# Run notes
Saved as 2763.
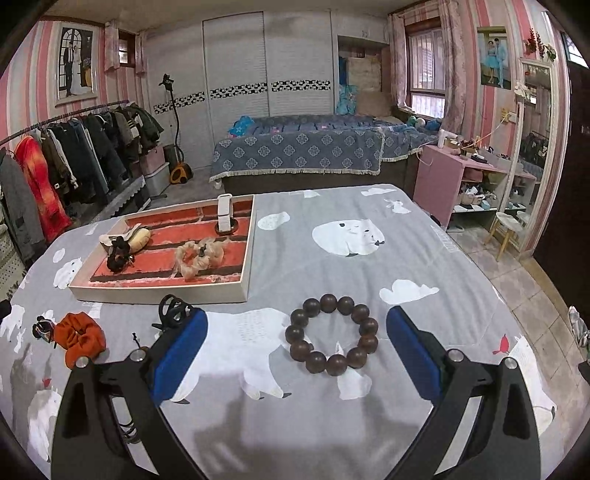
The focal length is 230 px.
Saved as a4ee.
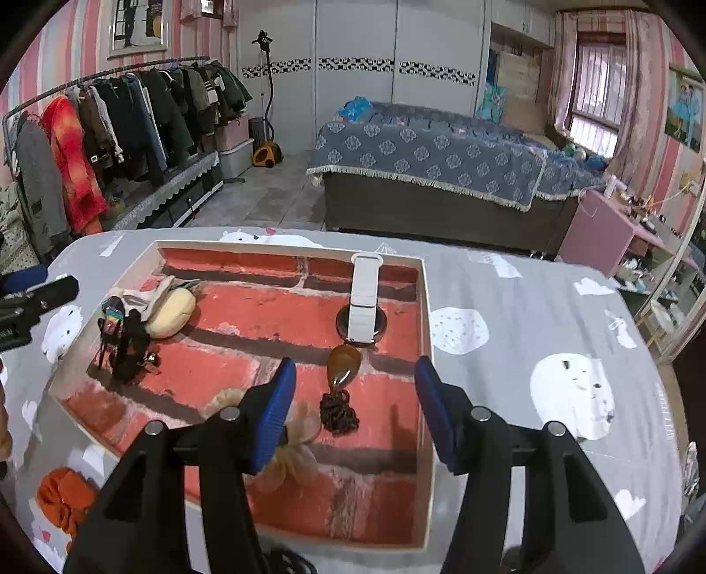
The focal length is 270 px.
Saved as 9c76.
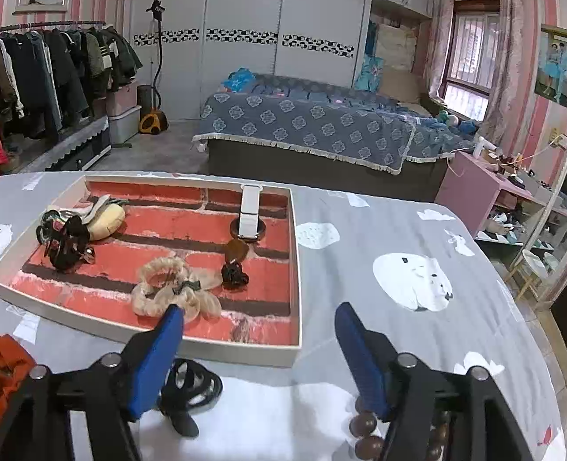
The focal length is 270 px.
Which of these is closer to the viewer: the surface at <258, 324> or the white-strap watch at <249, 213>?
The surface at <258, 324>

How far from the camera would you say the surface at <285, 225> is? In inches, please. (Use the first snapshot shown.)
14.8 inches

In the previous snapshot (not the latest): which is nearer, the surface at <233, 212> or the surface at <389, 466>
The surface at <389, 466>

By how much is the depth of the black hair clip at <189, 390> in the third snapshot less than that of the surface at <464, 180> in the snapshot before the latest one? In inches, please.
45.7 inches

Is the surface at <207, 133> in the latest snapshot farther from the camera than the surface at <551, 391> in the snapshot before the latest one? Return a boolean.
True

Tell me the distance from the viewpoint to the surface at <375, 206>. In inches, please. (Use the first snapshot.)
16.3 inches

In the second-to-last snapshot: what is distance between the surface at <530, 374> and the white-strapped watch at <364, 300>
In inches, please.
6.2 inches

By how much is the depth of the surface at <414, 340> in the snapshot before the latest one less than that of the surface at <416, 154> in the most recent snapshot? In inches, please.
53.5 inches

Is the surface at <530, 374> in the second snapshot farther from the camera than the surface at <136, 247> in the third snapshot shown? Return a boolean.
False

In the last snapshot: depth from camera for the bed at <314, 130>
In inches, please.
58.3 inches

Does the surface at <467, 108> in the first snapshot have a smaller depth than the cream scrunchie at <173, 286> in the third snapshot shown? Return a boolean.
False

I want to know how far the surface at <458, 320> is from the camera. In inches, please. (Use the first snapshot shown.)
7.8 inches

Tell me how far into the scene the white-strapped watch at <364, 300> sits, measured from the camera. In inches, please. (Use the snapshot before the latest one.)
8.3 inches

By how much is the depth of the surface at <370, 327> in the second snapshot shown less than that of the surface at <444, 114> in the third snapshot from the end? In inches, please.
61.0 inches

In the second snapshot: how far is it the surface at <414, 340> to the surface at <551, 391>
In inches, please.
5.2 inches

